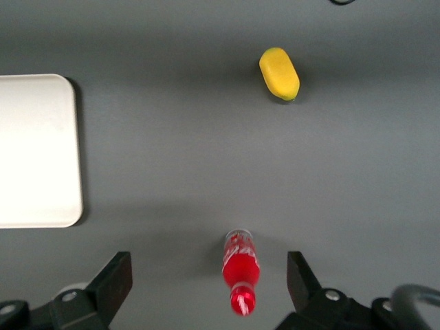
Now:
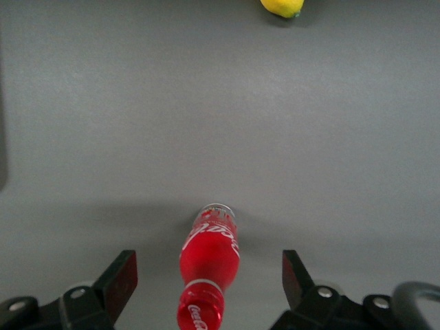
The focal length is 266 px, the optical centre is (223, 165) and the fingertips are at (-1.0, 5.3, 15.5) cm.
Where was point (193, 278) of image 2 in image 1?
[235, 282]
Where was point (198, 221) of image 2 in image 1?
[229, 243]
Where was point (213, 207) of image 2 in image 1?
[238, 233]
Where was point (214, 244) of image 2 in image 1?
[245, 259]
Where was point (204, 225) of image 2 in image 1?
[236, 247]
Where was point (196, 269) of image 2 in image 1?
[237, 276]
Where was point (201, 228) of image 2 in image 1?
[234, 250]
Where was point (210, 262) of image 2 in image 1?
[243, 271]
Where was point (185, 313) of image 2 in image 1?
[235, 302]
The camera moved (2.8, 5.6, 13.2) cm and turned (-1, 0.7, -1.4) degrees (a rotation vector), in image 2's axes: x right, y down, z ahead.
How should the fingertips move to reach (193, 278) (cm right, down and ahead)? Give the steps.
Same point in image 1: (235, 282)
Lens distortion: small
Corrected for the turn = (235, 282) rotated by (1, -0.7, 1.4) degrees = (229, 277)
Parallax in x = 229 - 193 = 36 px
Pixels from centre = 229 - 223 = 6 px
Depth = (focal length * move right - pixels from centre * move ahead) / parallax = (266 * 2.8 - 6 * 13.2) / 36 = (744.8 - 79.2) / 36 = 665.6 / 36 = 18.5 cm
Right of the camera = (x - centre x) * depth / focal length = (193 - 223) * 18.5 / 266 = -2.1 cm
Down from the camera = (y - centre y) * depth / focal length = (278 - 165) * 18.5 / 266 = 7.9 cm
Offset = (right, down, depth) - fingertips = (-2.1, 7.9, 18.5) - (-1.0, 5.3, 15.5) = (-1.1, 2.6, 3.0) cm
Between the fingers? no
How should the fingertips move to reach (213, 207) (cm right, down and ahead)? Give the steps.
Same point in image 1: (238, 233)
Lens distortion: small
Corrected for the turn = (238, 233) rotated by (1, -0.7, 1.4) degrees = (233, 228)
Parallax in y = 228 - 207 = 21 px
Pixels from centre = 228 - 165 = 63 px
Depth = (focal length * move down - pixels from centre * move ahead) / parallax = (266 * 5.6 - 63 * 13.2) / 21 = (1489.6 - 831.6) / 21 = 658 / 21 = 31.3 cm
Right of the camera = (x - centre x) * depth / focal length = (213 - 223) * 31.3 / 266 = -1.2 cm
Down from the camera = (y - centre y) * depth / focal length = (207 - 165) * 31.3 / 266 = 4.9 cm
Offset = (right, down, depth) - fingertips = (-1.2, 4.9, 31.3) - (-1.0, 5.3, 15.5) = (-0.2, -0.4, 15.8) cm
Between the fingers? no
